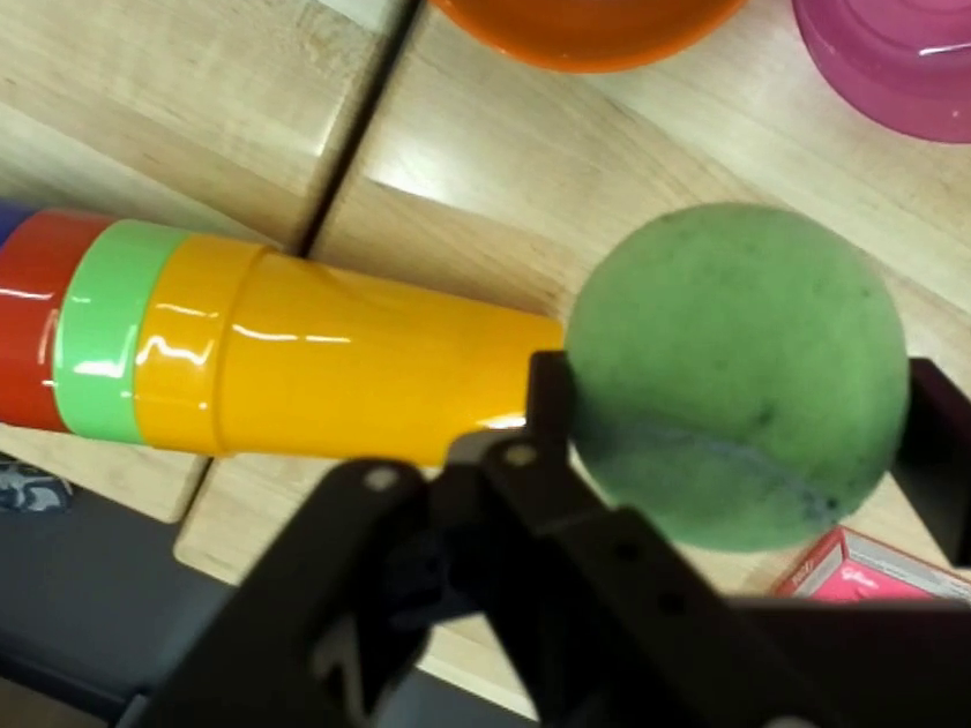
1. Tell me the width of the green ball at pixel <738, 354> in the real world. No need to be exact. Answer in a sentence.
The green ball at pixel <738, 354> has a width of 5 centimeters.
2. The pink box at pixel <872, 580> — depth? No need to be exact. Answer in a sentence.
Seen from the camera, the pink box at pixel <872, 580> lies at a depth of 39 centimeters.
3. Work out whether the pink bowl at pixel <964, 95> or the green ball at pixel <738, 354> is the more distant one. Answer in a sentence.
As for the pink bowl at pixel <964, 95> and the green ball at pixel <738, 354>, the farther away is the pink bowl.
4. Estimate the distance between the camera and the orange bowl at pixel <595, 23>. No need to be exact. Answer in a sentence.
In this image, the depth of the orange bowl at pixel <595, 23> is roughly 27 centimeters.
